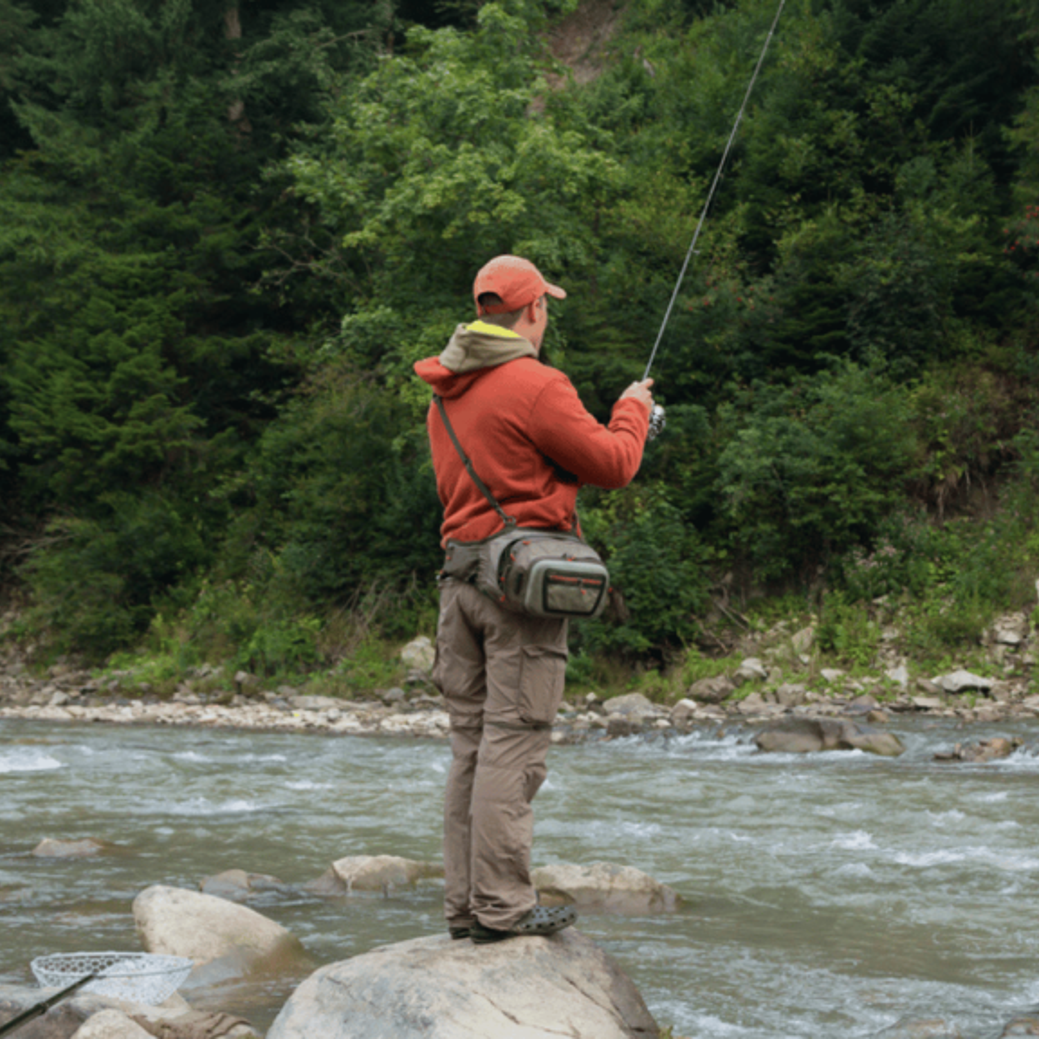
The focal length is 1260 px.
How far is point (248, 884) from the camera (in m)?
5.734
